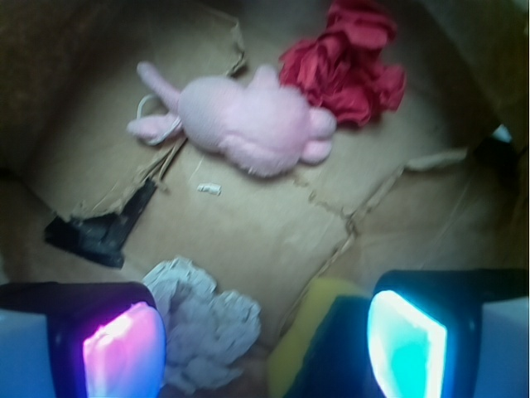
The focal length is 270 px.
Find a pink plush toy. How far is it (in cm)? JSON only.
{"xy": [263, 124], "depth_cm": 12.1}
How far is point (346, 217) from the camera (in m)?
0.152
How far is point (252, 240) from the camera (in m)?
0.154
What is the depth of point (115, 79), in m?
0.161
